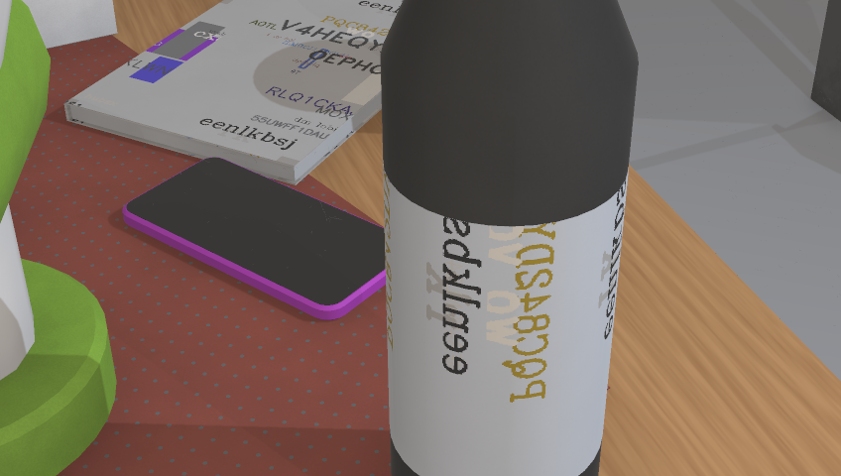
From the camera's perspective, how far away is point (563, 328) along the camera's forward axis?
1.321 ft

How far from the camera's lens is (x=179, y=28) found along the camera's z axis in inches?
32.95

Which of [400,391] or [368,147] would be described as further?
[368,147]

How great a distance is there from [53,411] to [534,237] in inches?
8.34

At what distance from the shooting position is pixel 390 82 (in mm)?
376

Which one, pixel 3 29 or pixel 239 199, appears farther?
pixel 239 199

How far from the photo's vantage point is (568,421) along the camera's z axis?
16.84 inches

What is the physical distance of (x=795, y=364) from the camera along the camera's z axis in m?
0.558

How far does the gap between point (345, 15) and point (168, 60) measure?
0.391 feet

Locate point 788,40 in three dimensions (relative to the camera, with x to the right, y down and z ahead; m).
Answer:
(0.814, -0.437, 2.897)

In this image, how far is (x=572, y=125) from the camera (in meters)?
0.362

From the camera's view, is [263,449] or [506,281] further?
[263,449]

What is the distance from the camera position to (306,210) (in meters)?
0.644

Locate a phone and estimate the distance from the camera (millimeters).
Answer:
(266, 236), 625 millimeters

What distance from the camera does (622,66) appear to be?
0.369 meters

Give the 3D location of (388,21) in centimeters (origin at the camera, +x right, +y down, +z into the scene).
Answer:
(-2.0, -13.5, 81.5)

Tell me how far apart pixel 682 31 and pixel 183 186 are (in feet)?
7.948

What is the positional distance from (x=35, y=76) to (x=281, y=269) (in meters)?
0.159
